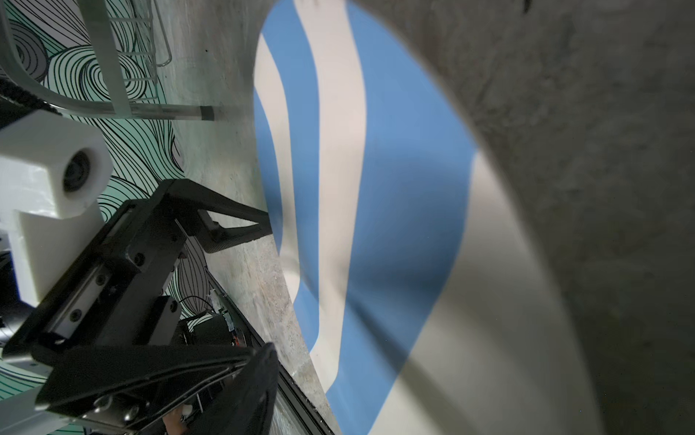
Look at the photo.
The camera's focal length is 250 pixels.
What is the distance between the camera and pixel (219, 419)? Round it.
Maybe 6 centimeters.
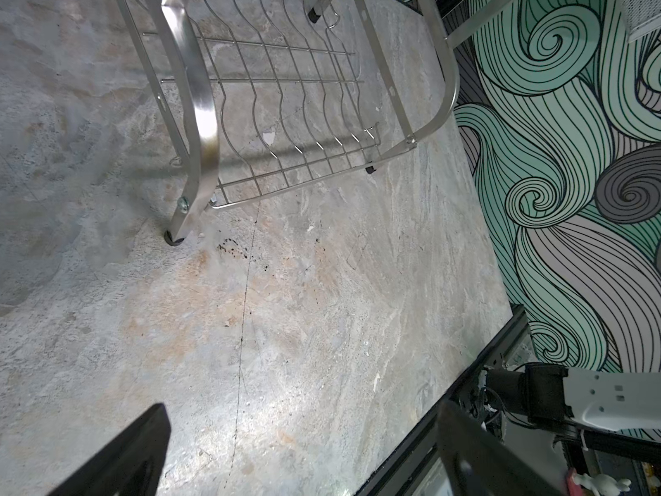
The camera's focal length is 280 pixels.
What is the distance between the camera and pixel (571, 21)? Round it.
Maybe 61 centimeters.
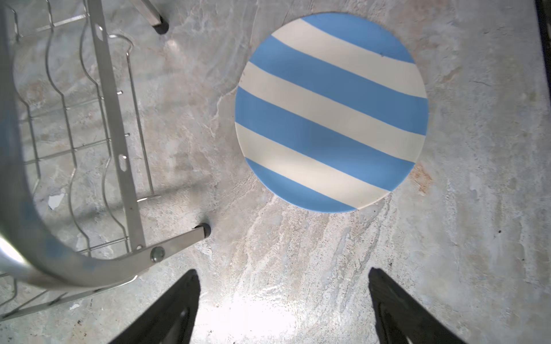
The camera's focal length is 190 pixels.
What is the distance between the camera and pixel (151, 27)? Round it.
Maybe 23 centimeters.
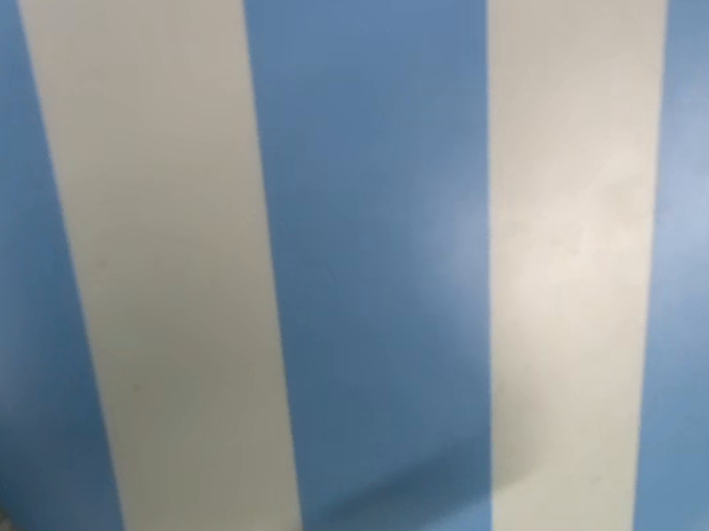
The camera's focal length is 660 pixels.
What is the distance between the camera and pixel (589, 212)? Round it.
Maybe 11 centimeters.
